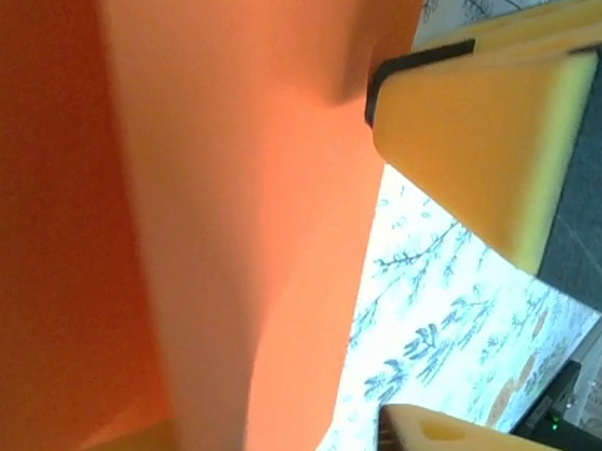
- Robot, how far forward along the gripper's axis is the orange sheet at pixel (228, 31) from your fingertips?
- 2.4 cm
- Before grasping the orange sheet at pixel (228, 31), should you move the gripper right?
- No
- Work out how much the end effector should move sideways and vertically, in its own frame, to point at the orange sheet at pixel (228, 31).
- Left 1.3 cm and up 5.9 cm
